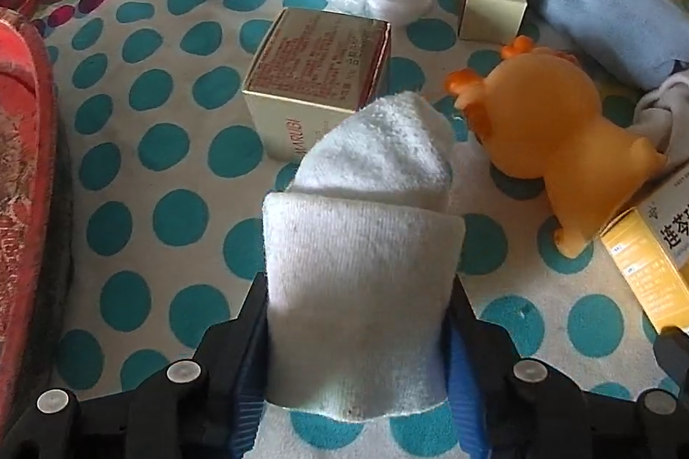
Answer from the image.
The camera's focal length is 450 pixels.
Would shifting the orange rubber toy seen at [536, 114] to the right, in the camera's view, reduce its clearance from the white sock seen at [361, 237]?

No

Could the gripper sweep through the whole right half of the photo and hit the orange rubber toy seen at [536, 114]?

Yes

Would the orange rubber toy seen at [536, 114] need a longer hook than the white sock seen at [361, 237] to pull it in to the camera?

Yes

